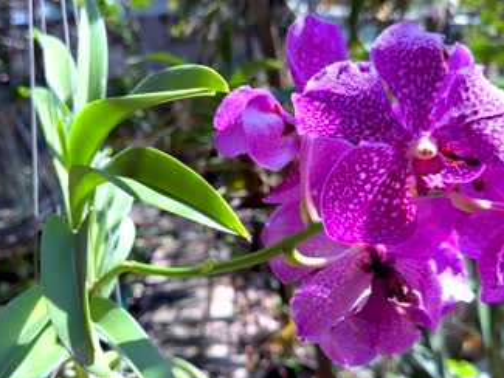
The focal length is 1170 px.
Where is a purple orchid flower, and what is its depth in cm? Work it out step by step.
Location: (405, 129)
Opposite edges: (321, 203), (476, 67)
Apparent span = √((476 − 321)² + (203 − 67)²) = 206 px
Physical span ≈ 7.5 cm
Distance = focal length × physical span / apparent span = 1170 × 7.5 / 206 = 42.6 cm
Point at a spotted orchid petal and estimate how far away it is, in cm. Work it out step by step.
Location: (346, 106)
Opposite edges: (293, 95), (394, 116)
Apparent span = √((394 − 293)² + (116 − 95)²) = 103 px
Physical span ≈ 3.8 cm
Distance = focal length × physical span / apparent span = 1170 × 3.8 / 103 = 43.2 cm
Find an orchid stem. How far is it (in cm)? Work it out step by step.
Location: (210, 262)
Opposite edges: (93, 285), (323, 230)
Apparent span = √((323 − 93)² + (285 − 230)²) = 236 px
Physical span ≈ 9.3 cm
Distance = focal length × physical span / apparent span = 1170 × 9.3 / 236 = 46.1 cm
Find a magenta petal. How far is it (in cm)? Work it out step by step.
Location: (411, 70)
Opposite edges: (402, 22), (424, 129)
Apparent span = √((424 − 402)² + (129 − 22)²) = 109 px
Physical span ≈ 4.1 cm
Distance = focal length × physical span / apparent span = 1170 × 4.1 / 109 = 44.0 cm
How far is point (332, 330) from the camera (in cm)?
48.7
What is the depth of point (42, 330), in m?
0.506
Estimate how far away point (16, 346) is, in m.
0.490
